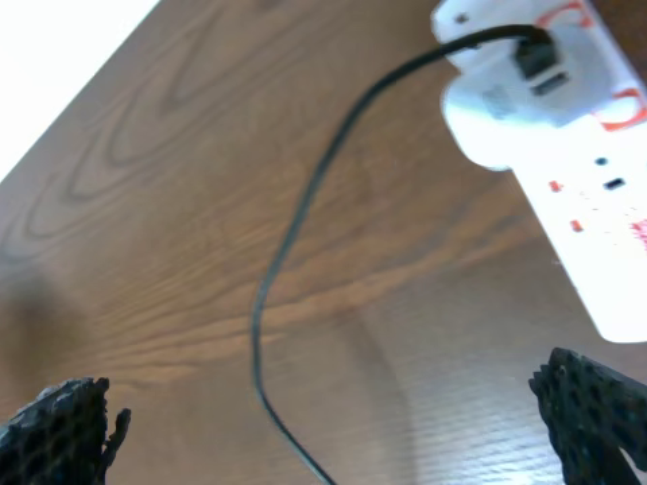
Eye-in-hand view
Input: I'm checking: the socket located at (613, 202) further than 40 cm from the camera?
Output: nope
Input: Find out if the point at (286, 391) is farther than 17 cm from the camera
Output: yep
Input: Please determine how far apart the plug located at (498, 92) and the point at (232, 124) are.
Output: around 22.9 cm
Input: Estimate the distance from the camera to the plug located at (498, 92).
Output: around 20.3 cm
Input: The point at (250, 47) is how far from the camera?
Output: around 35.7 cm
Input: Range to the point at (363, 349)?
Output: around 30.4 cm
